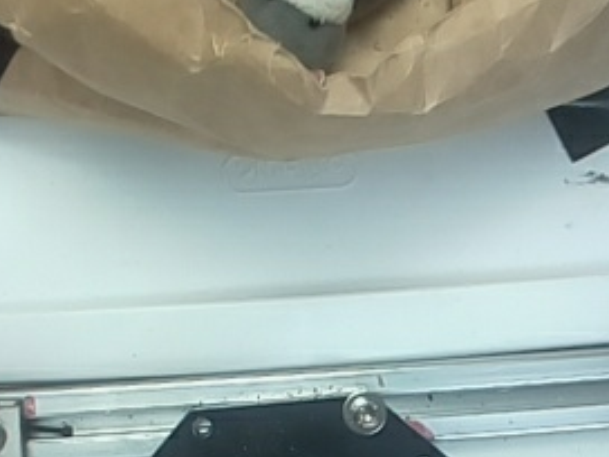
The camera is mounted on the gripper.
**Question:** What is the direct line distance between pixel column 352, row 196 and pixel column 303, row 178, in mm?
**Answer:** 19 millimeters

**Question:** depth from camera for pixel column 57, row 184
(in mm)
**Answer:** 265 millimeters

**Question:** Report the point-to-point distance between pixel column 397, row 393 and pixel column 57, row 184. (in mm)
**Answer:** 145 millimeters

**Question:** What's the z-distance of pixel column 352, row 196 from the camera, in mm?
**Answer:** 279 millimeters

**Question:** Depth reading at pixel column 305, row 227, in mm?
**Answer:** 275 millimeters

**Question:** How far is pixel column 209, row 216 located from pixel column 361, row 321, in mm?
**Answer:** 68 millimeters

